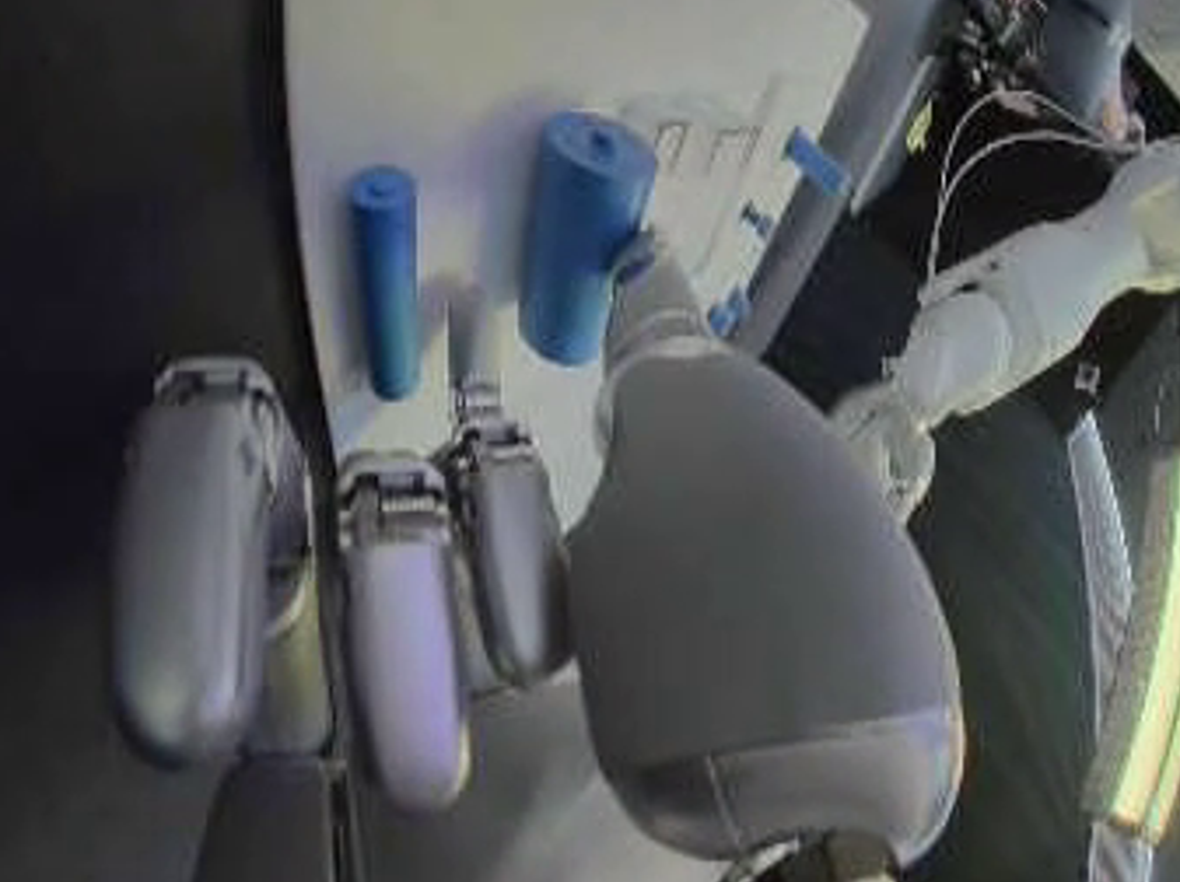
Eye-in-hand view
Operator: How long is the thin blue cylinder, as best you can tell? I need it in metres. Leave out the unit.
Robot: 0.047
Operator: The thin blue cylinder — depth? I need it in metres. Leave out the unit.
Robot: 0.094
